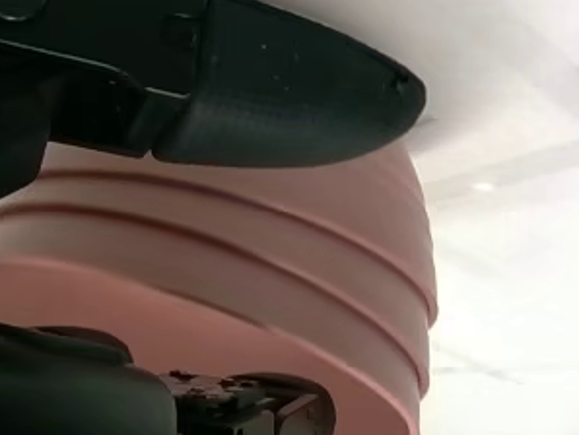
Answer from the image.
Could you figure out which of point 490,226 and point 457,101 is farther away?
point 490,226

Depth reading at point 455,98, in centimeters?
about 23 centimeters

distance from camera to point 494,154, in centimeters?
about 25 centimeters

Guess how far point 440,232 is from the lens. I need it in centimeters.
about 30 centimeters

How far off is point 461,138 from whoever took this picture, in centimeters?
about 24 centimeters

Say the depth of point 447,113. I need it in centimeters.
about 23 centimeters

